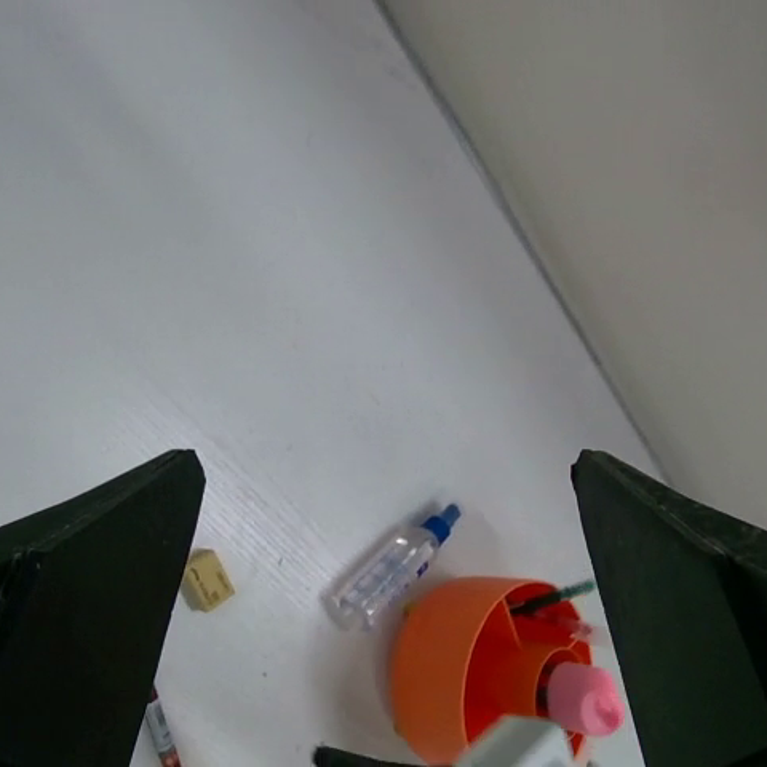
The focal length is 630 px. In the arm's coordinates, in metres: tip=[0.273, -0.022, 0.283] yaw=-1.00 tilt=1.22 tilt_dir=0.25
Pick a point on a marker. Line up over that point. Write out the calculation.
Marker: at (157, 723)
Where the gripper would land: (83, 499)
Gap right in the image ~ 0.050 m
Gap up in the image ~ -0.126 m
Image right, in the arm's axes = (cos(yaw), sin(yaw)) = (cos(-1.00), sin(-1.00)) = (0.540, -0.841)
Image up, in the arm's axes = (-sin(yaw), cos(yaw)) = (0.841, 0.540)
Move = gap right * image right + gap up * image up = 0.050 * (0.540, -0.841) + (-0.126) * (0.841, 0.540) = (-0.079, -0.110) m
Goal = tip + move = (0.273, -0.022) + (-0.079, -0.110) = (0.194, -0.132) m
Distance to move = sqrt((-0.079)**2 + (-0.110)**2) = 0.135 m
Lined up before the move (within 0.02 m)? 0.135 >= 0.02, so no
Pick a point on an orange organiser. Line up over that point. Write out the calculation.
Orange organiser: at (459, 663)
Where the gripper would land: (83, 499)
Gap right in the image ~ 0.216 m
Gap up in the image ~ -0.104 m
Image right, in the arm's axes = (cos(yaw), sin(yaw)) = (cos(-1.00), sin(-1.00)) = (0.540, -0.841)
Image up, in the arm's axes = (-sin(yaw), cos(yaw)) = (0.841, 0.540)
Move = gap right * image right + gap up * image up = 0.216 * (0.540, -0.841) + (-0.104) * (0.841, 0.540) = (0.029, -0.238) m
Goal = tip + move = (0.273, -0.022) + (0.029, -0.238) = (0.302, -0.260) m
Distance to move = sqrt(0.029**2 + (-0.238)**2) = 0.240 m
Lined up before the move (within 0.02 m)? 0.240 >= 0.02, so no
